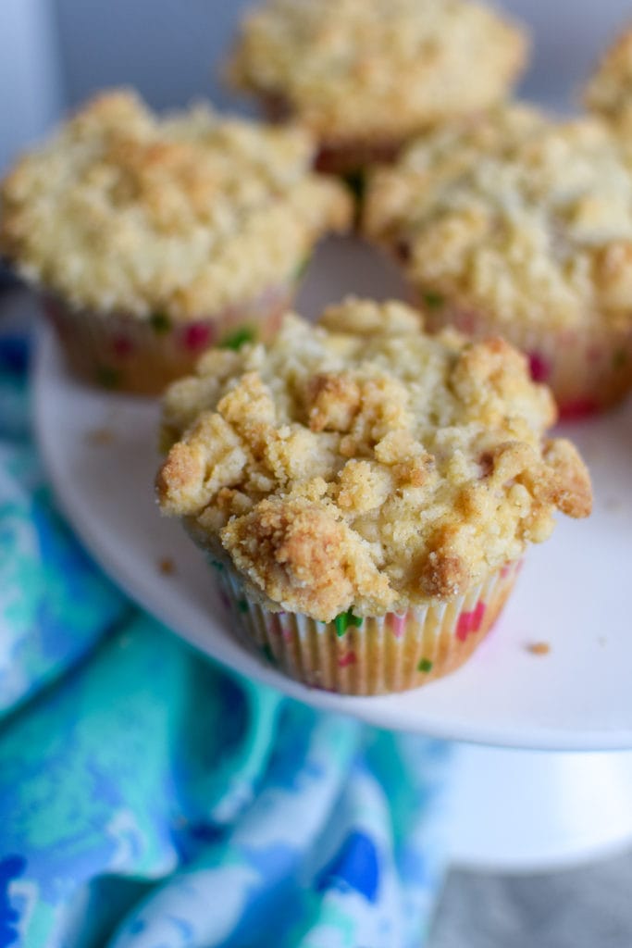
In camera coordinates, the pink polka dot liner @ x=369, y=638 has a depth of 29.9cm.
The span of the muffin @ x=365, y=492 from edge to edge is 8.5cm.
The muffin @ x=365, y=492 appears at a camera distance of 29.0cm.
